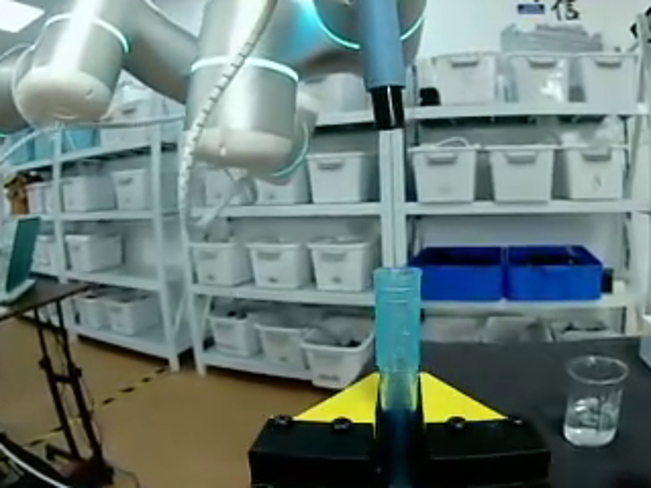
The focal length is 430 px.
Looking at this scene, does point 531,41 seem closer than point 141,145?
Yes

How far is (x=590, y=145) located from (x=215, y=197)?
1861 mm

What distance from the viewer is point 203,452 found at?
1616 millimetres

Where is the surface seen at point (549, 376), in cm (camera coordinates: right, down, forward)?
(30.6, 19.2, 52.4)

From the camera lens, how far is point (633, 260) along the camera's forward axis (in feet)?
5.979

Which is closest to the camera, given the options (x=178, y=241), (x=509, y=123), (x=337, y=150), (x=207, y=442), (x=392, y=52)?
(x=392, y=52)

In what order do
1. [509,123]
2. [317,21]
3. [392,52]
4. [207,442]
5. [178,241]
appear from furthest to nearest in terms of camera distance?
[178,241] → [509,123] → [207,442] → [317,21] → [392,52]

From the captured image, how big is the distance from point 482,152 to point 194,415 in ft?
5.855

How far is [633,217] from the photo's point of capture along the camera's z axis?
5.906 ft

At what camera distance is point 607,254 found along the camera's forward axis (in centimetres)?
198.0

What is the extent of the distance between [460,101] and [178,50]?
1.465 metres

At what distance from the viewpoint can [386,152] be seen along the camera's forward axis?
1.841 meters

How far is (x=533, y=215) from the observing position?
212.3cm

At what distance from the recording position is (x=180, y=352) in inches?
100.96

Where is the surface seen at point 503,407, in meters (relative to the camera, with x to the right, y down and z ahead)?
(0.209, 0.204, 0.469)

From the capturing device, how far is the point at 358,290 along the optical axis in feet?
6.605

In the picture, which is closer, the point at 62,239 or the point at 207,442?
the point at 207,442

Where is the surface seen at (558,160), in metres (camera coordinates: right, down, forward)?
(0.964, -0.349, 1.589)

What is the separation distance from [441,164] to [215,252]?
4.066 ft

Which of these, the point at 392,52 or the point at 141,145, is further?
the point at 141,145

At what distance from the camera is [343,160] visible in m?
1.959

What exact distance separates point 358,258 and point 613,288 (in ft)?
3.892

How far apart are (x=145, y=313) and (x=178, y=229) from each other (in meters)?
0.637
